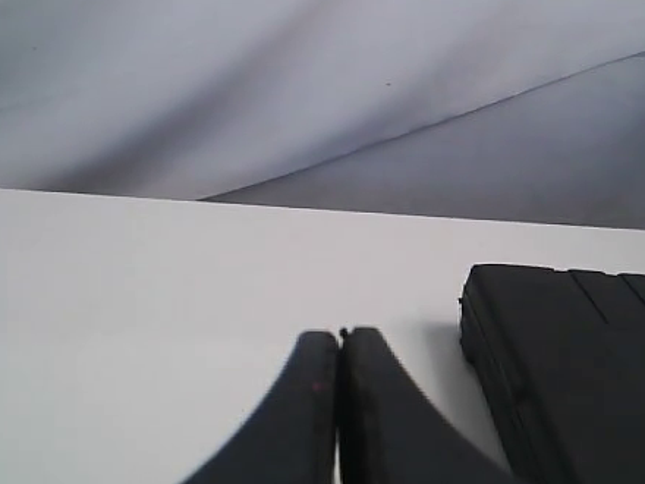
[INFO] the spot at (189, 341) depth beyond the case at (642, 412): 11.9 centimeters
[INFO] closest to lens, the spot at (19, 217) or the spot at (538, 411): the spot at (538, 411)
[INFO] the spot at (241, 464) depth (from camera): 7.6 centimeters
